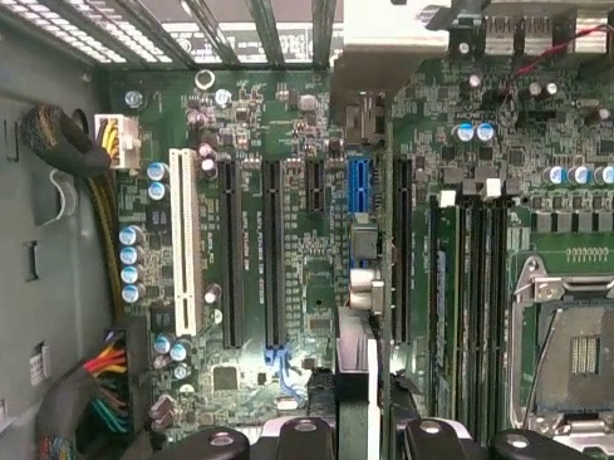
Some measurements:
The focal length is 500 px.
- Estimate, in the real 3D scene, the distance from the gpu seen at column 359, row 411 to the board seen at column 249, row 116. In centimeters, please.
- roughly 15.5 cm
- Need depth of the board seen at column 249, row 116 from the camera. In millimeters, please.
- roughly 237 mm
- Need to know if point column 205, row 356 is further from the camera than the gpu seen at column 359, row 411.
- yes
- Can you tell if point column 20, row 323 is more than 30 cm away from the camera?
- no
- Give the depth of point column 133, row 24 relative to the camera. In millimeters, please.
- roughly 173 mm
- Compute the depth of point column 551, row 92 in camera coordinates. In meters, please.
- roughly 0.222 m
